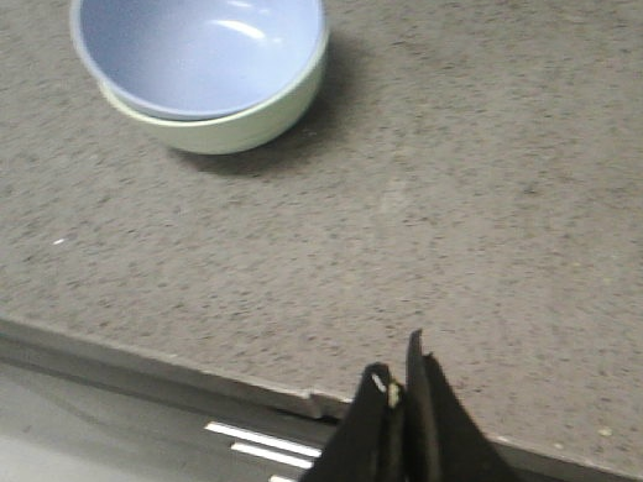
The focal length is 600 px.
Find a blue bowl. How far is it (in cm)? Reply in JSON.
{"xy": [191, 40], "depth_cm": 37.7}
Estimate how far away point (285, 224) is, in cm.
34.6
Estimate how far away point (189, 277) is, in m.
0.33
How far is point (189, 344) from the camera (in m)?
0.31
